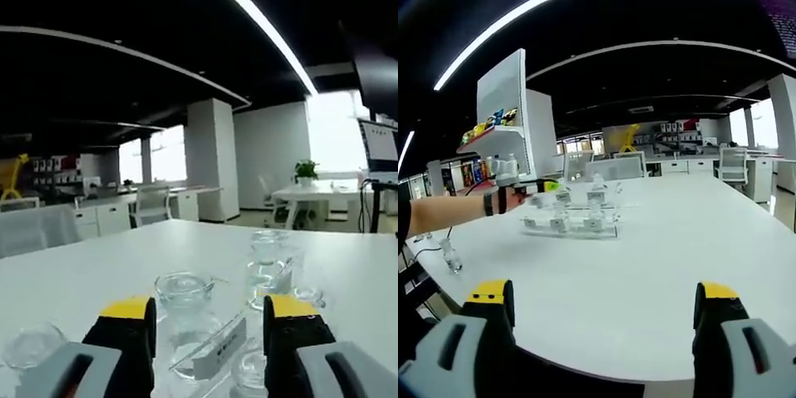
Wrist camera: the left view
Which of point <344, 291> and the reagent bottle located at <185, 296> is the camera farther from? Point <344, 291>
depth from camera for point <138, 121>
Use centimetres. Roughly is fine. 528 cm
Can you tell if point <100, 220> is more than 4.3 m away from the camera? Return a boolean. False
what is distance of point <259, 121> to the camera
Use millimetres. 4958 mm
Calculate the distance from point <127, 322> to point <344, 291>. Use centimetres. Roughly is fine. 39 cm
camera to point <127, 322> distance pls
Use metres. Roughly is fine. 0.08 m
